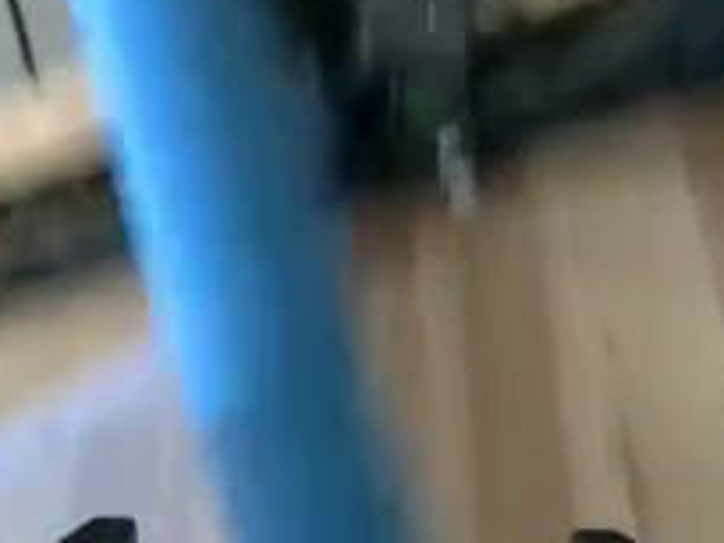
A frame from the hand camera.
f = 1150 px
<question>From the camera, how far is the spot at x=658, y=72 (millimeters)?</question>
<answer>It's about 459 millimeters away.</answer>
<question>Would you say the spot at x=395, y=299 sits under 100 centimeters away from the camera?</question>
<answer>yes</answer>
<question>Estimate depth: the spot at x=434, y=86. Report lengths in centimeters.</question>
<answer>Approximately 47.7 centimeters.</answer>
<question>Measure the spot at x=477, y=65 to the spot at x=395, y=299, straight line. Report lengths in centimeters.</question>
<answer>Roughly 10.7 centimeters.</answer>
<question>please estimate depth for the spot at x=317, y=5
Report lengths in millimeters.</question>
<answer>461 millimeters from the camera.</answer>
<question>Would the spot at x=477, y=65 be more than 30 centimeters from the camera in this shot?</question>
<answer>yes</answer>
